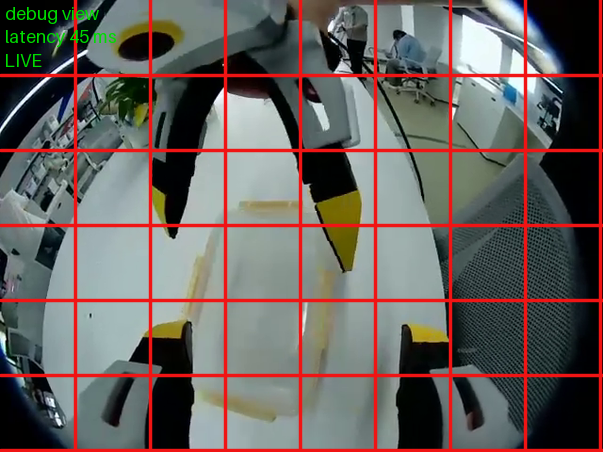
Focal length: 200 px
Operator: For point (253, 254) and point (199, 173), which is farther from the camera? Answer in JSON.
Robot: {"value": "point (199, 173)"}
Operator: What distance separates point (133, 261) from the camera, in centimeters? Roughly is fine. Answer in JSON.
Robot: {"value_cm": 27}
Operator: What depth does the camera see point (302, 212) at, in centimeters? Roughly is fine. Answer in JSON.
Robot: {"value_cm": 27}
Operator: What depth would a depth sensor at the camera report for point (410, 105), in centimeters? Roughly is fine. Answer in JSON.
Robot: {"value_cm": 207}
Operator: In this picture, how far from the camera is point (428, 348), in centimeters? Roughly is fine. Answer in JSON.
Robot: {"value_cm": 7}
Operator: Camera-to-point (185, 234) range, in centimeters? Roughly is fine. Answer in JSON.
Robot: {"value_cm": 28}
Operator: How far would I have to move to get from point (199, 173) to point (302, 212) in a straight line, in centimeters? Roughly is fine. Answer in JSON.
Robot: {"value_cm": 24}
